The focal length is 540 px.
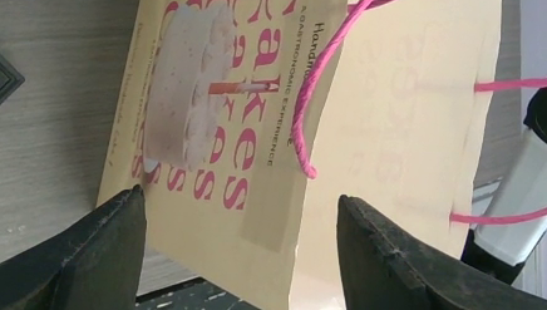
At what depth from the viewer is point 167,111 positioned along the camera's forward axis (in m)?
0.369

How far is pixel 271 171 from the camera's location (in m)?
0.260

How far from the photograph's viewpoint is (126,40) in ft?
1.486

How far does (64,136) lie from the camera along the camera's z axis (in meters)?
0.429

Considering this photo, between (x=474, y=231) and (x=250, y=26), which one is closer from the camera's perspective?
(x=250, y=26)

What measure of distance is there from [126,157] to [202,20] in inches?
5.14

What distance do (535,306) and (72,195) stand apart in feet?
1.368

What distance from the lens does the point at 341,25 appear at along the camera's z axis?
8.82 inches

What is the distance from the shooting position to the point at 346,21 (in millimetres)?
223

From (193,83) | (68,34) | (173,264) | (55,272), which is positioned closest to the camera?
(55,272)

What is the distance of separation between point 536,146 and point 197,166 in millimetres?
284

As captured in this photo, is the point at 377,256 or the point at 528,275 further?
the point at 528,275

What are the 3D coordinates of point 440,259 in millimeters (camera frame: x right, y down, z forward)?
(29, 18, 97)

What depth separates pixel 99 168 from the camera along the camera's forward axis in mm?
449

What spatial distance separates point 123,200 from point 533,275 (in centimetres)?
92.4

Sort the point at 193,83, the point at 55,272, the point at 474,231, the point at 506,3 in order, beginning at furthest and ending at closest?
the point at 506,3
the point at 474,231
the point at 193,83
the point at 55,272

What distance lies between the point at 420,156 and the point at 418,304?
0.217 m

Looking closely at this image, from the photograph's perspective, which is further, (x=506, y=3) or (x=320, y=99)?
(x=506, y=3)

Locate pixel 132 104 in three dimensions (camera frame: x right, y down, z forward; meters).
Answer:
(-0.114, -0.040, 0.430)

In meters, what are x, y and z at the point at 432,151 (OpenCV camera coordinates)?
(0.084, -0.002, 0.294)

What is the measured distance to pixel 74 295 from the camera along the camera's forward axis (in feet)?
0.285

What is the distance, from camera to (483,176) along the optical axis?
81.3 cm

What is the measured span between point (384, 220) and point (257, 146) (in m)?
0.160
